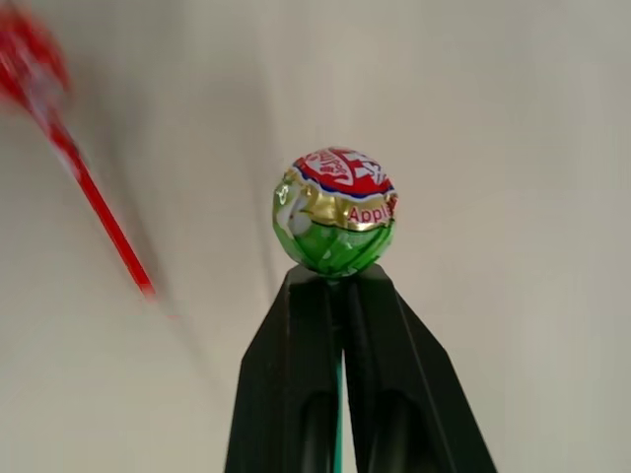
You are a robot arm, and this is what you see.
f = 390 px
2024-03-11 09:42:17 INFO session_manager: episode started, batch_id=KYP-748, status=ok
- At what distance from the camera does the green lollipop at (336,225) appear? Reply in plain English.
- About 7.4cm.
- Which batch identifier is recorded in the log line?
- The recorded batch identifier is KYP-748.
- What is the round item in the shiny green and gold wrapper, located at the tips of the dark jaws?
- A wrapped lollipop
- Can you tell how far the spot at pixel (444,351) is from the camera? Reply in plain English.
- About 6.7cm from the camera.
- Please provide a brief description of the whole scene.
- A dark gripper reaches in from the bottom of the view, with a wrapped green, gold and red lollipop at its tips. A second, blurry red lollipop lies in the upper left. The background is a plain, pale surface.
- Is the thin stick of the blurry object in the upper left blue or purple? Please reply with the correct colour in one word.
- Red
